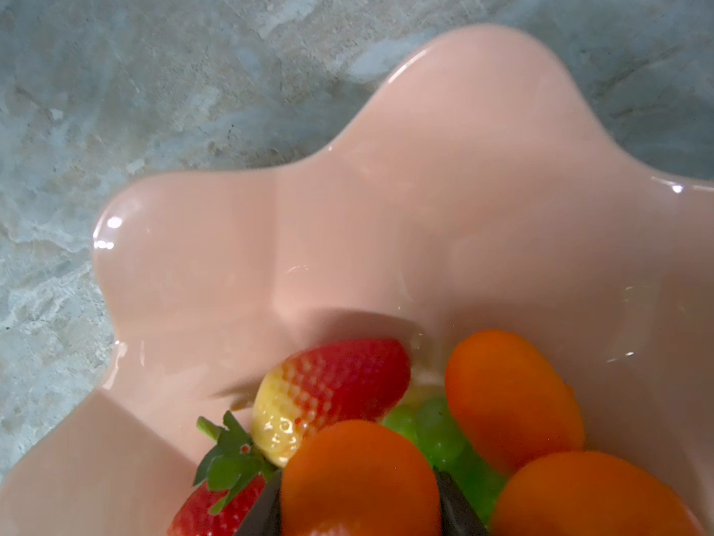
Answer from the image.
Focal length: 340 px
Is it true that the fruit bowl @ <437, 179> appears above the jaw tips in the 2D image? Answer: yes
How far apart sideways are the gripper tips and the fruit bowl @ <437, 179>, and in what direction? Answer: 24 mm to the right
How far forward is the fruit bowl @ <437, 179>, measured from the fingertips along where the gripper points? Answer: about 41 mm
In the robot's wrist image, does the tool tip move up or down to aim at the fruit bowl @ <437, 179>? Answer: up
